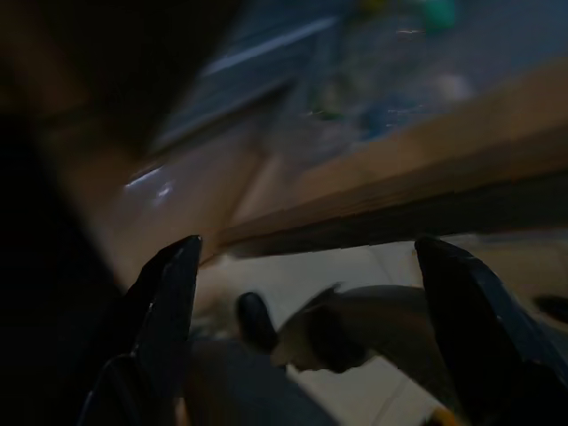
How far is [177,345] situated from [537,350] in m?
0.073

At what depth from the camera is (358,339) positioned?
38.2 centimetres

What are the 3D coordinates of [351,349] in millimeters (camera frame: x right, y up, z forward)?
(73, -155, 408)

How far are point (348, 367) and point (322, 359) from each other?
0.105 feet

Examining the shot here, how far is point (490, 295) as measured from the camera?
7.4cm

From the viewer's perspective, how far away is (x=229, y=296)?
734 millimetres

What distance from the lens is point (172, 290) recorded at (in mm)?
85

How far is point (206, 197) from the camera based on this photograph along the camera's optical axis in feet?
2.598

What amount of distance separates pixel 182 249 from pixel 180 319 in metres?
0.018

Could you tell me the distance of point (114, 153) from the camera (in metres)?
0.790

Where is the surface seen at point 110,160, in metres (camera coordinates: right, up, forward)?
(-0.380, 0.110, 0.786)

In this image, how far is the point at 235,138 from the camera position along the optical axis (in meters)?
0.846

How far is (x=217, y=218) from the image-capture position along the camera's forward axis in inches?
31.14

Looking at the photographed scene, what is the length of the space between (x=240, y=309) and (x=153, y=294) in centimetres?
67.1

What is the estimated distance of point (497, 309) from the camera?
71 millimetres

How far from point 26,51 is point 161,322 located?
101.3 cm

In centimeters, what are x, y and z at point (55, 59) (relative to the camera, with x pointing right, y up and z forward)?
(-53.6, 35.4, 84.4)

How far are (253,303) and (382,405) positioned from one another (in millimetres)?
410
